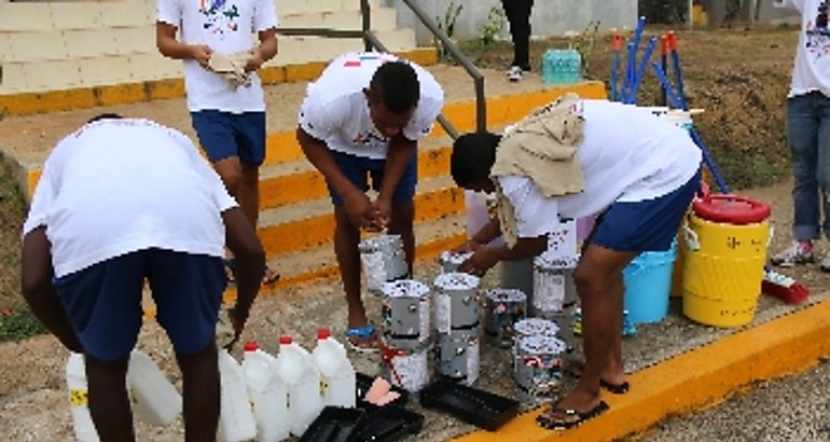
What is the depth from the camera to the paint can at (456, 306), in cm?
390.2
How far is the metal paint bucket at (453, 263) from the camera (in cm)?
427.3
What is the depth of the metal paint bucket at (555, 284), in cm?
419.1
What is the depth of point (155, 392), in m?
3.295
